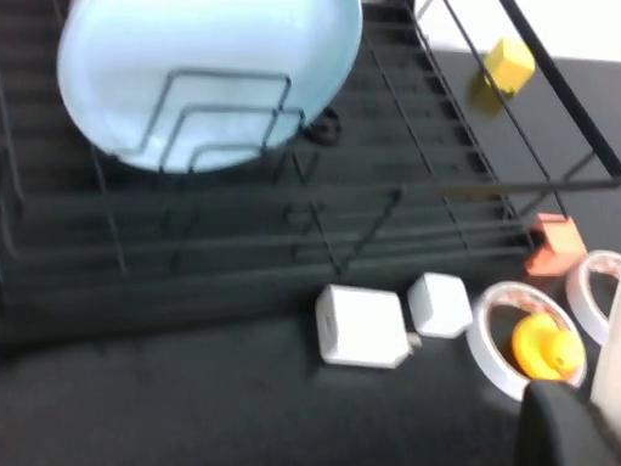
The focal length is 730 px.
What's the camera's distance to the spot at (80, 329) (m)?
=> 0.460 meters
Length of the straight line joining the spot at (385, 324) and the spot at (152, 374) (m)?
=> 0.164 meters
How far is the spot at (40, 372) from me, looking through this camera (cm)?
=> 44.1 centimeters
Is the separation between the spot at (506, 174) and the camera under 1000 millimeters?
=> yes
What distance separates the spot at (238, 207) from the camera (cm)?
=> 56.8 centimeters
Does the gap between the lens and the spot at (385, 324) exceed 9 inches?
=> yes
